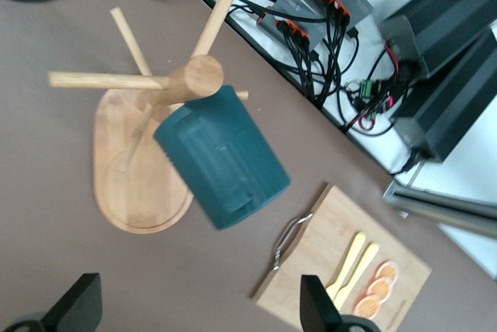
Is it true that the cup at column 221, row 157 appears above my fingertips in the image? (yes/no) yes
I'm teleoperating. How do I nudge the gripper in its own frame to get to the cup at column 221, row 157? 1.0 cm right; 6.2 cm up; 7.9 cm forward
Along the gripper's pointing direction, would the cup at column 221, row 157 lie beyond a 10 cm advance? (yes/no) no
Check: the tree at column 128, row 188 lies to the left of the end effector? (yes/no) yes
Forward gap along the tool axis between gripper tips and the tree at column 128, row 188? 30.7 cm
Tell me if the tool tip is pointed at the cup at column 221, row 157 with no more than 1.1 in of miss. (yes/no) no
